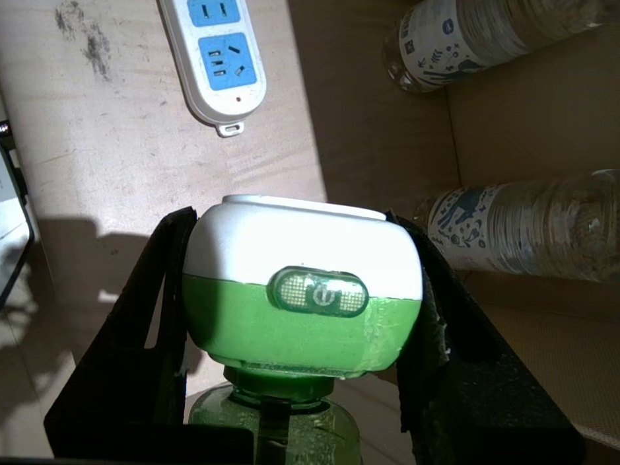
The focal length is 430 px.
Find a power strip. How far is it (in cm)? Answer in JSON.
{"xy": [208, 24], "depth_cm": 27.3}
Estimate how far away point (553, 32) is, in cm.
26.4
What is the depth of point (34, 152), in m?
0.26
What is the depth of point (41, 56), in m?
0.26
